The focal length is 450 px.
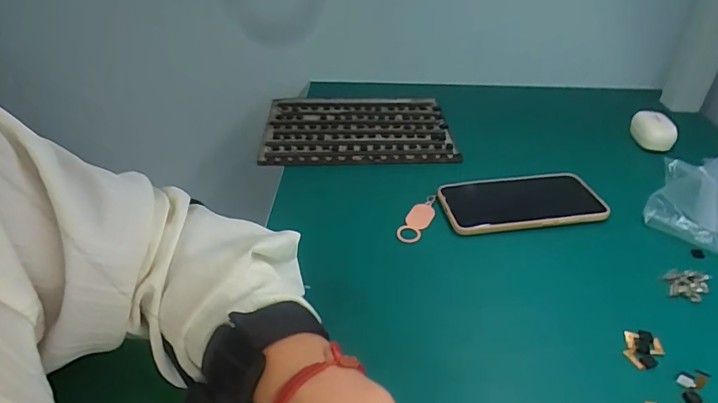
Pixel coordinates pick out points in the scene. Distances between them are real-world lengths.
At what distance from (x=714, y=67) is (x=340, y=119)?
21.33 inches

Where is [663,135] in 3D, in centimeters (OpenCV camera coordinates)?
(37.8, -8.2, 55.9)

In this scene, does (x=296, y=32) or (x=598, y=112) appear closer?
(x=296, y=32)

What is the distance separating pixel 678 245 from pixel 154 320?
1.497 feet

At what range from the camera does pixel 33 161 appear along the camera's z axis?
22.5 cm

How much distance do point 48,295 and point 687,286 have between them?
466 millimetres

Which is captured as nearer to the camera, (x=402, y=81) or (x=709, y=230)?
(x=709, y=230)

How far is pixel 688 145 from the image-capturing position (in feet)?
2.33

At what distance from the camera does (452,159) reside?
543 mm

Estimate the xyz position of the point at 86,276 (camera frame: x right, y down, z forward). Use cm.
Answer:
(-14.0, 3.9, 23.2)

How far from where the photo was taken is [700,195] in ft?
1.59

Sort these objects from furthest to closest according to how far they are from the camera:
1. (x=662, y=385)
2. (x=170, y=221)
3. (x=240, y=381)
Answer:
(x=662, y=385) → (x=170, y=221) → (x=240, y=381)

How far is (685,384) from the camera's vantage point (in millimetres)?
311

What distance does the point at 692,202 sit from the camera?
475 mm

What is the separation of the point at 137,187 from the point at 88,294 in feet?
0.23

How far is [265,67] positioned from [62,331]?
25.08 inches

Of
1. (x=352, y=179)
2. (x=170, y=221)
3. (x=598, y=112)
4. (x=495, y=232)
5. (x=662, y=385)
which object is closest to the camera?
(x=170, y=221)

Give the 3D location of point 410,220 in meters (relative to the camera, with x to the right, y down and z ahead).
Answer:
(0.051, 0.019, 0.450)

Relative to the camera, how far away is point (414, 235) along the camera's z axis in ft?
1.44

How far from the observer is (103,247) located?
233 millimetres

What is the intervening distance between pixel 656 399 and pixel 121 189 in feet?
1.22

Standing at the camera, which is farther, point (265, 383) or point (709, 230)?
point (709, 230)

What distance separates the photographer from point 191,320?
0.24 m
